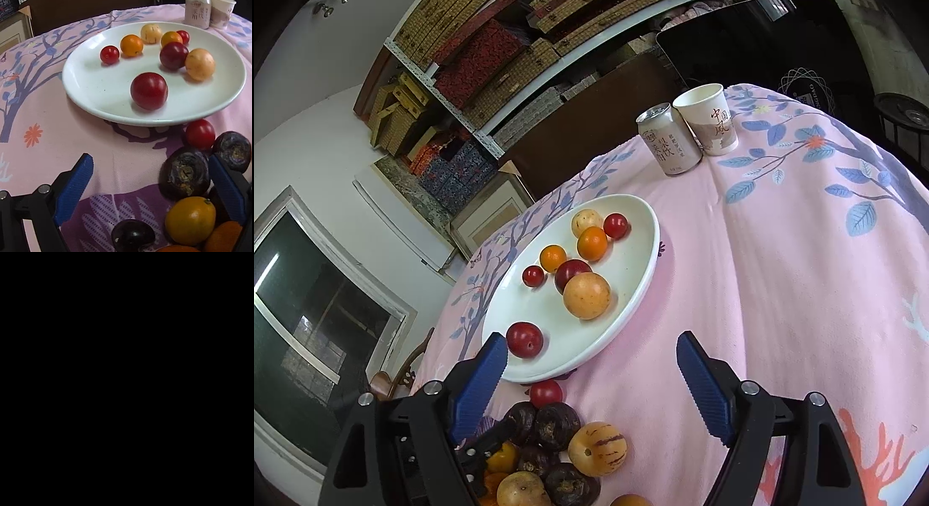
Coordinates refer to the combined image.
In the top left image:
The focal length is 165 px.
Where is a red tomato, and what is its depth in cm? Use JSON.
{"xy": [200, 133], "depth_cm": 14.2}
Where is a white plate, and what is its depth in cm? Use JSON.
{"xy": [89, 85], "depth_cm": 20.9}
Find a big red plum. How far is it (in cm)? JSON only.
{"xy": [148, 90], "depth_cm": 15.4}
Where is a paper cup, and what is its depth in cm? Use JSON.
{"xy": [222, 8], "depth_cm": 31.6}
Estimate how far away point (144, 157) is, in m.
0.152
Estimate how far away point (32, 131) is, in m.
0.171
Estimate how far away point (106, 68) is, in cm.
23.8
